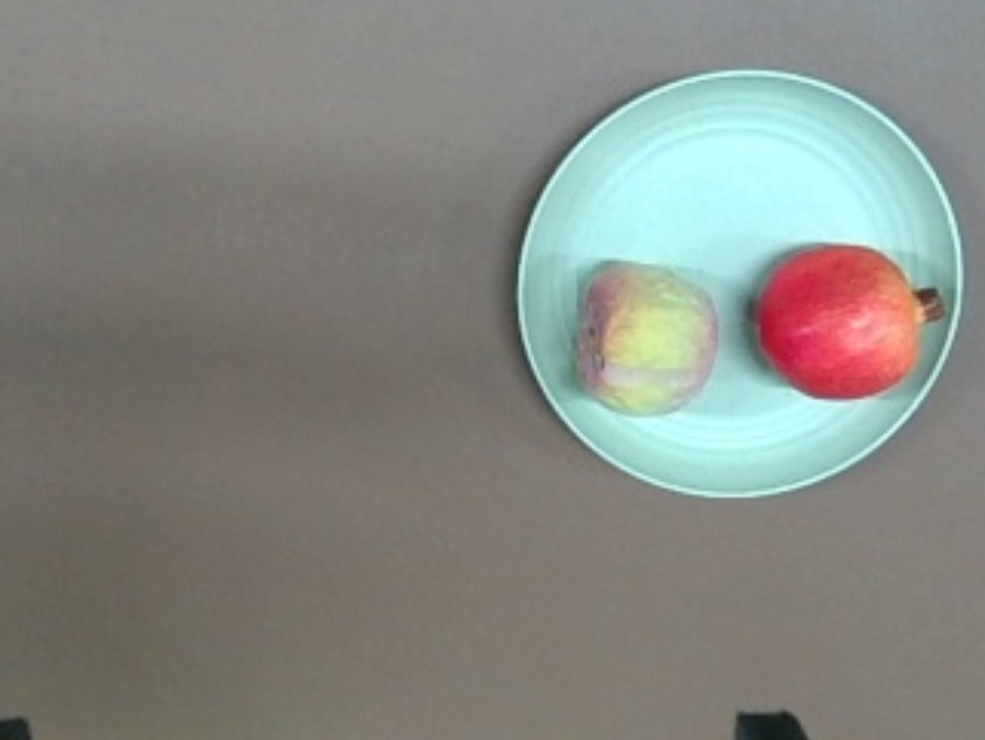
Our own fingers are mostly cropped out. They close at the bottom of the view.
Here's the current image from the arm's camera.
Looking at this photo, what's the depth of the red fruit? Answer in mm. No need to be exact. Format: JSON -> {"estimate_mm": 548}
What's the lateral misalignment of the red fruit relative to the jaws? Answer in mm. No need to be exact. Format: JSON Positive means left. -> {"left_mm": -189}
how far is the red fruit off the gripper line vertically in the hand cam
Answer in mm. No need to be exact. Format: JSON Positive means down. -> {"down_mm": -9}
